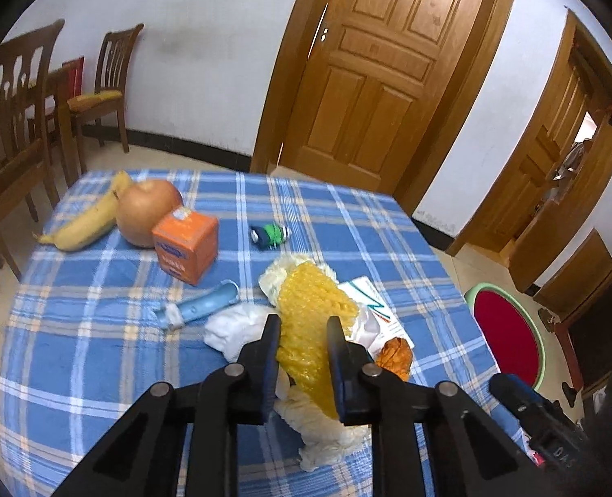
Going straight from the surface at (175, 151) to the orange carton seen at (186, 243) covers 157cm.
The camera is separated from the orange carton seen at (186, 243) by 18cm.
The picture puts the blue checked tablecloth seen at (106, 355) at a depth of 13cm.
